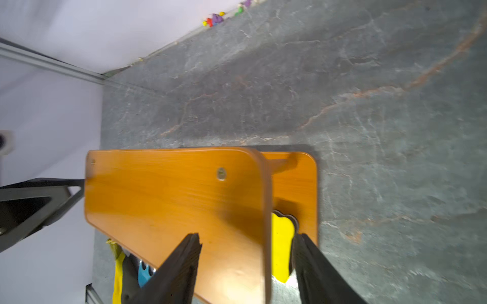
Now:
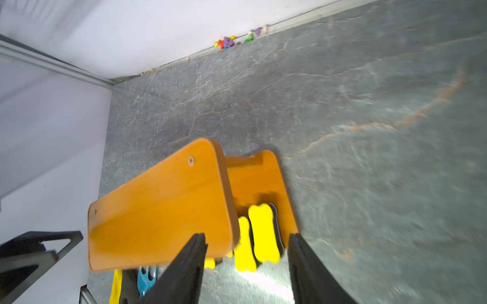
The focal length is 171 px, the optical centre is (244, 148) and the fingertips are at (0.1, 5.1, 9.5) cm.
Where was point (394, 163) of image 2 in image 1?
[406, 130]
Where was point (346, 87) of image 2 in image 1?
[347, 50]
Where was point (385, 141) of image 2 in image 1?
[395, 107]
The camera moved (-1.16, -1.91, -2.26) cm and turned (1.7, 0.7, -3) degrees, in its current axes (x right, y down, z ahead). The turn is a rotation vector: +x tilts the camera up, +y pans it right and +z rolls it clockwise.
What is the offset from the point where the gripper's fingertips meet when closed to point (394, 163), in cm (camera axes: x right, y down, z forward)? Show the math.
In image 1: (406, 130)
Lens distortion: small, but non-square pixels can throw off triangulation
Depth: about 19.6 cm
Right of the camera = (x - centre x) * depth / focal length = (394 - 244) * 19.6 / 171 = 17.2 cm
Down from the camera = (y - centre y) * depth / focal length = (163 - 148) * 19.6 / 171 = 1.7 cm
From the fingertips = (right, down, depth) - fingertips = (17.2, 1.7, 19.6) - (0.1, 5.1, 9.5) = (17.1, -3.4, 10.1) cm
Is that point where the fingertips would close? no
